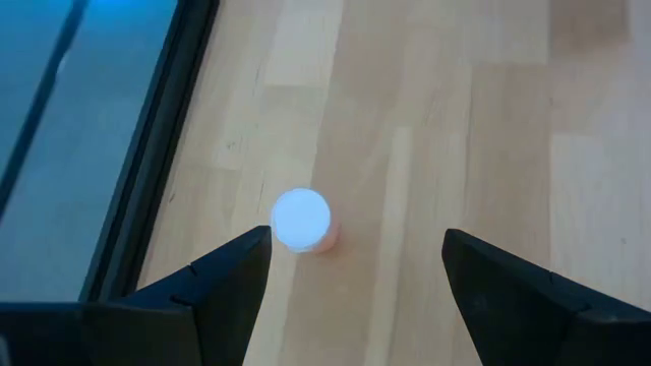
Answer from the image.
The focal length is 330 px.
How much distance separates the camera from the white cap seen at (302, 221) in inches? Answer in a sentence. The white cap seen at (302, 221) sits about 5.5 in away.
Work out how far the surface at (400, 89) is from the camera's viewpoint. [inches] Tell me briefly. 8.6 in or so.
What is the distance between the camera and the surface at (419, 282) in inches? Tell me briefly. Close to 7.3 in.
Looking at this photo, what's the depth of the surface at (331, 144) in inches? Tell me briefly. Somewhere near 8.4 in.
